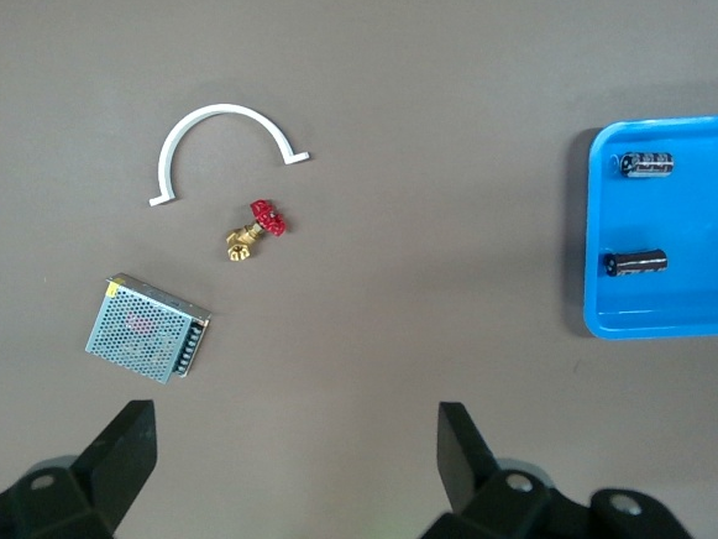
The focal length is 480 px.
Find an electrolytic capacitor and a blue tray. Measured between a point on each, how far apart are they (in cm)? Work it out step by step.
Electrolytic capacitor: pixel (620, 263), depth ≈ 57.3 cm
Blue tray: pixel (670, 212), depth ≈ 59.1 cm
Difference in the image plane ≈ 9.7 cm
Depth difference = 59.1 - 57.3 = 1.8 cm
Straight-line distance = √(difference in the image plane² + depth difference²) = √(9.7² + 1.8²) = 9.9 cm
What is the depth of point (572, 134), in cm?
58.0
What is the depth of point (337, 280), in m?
0.613
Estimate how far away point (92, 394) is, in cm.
64.4
